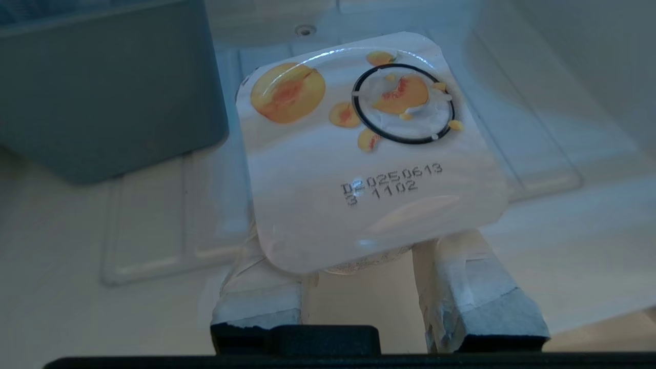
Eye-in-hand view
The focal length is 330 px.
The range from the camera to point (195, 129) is 6.2 inches.
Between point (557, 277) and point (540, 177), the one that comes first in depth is point (557, 277).
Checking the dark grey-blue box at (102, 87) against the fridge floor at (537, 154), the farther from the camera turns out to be the fridge floor.
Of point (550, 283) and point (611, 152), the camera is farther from point (611, 152).
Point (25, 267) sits 5.2 inches from the camera.
